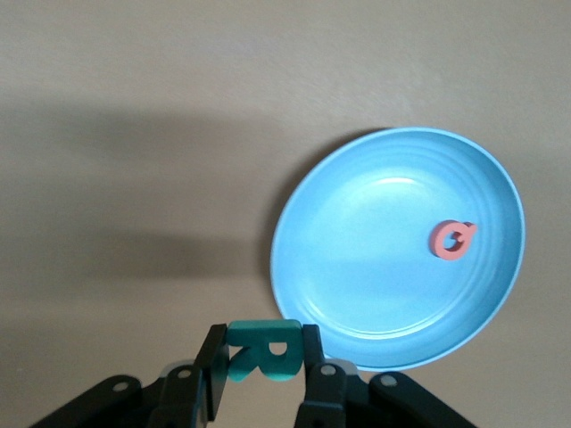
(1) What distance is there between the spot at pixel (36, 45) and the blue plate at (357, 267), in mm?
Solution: About 269 millimeters
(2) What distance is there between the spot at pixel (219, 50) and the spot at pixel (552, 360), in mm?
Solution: About 409 millimeters
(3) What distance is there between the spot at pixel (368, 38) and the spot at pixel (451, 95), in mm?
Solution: About 76 millimeters
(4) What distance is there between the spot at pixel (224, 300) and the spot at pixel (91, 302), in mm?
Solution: About 102 millimeters
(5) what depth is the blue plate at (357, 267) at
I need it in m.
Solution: About 0.277 meters
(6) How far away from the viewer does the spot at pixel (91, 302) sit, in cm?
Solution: About 26.7 centimeters
